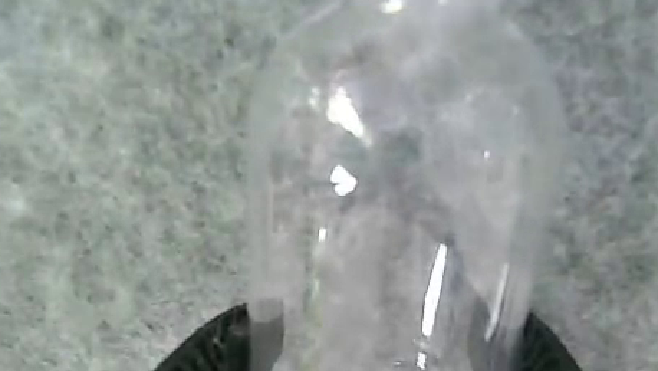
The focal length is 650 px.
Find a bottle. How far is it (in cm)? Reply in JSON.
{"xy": [405, 130], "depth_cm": 10.0}
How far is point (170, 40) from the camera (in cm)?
10.9
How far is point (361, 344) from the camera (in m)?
0.120
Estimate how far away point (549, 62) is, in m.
0.100
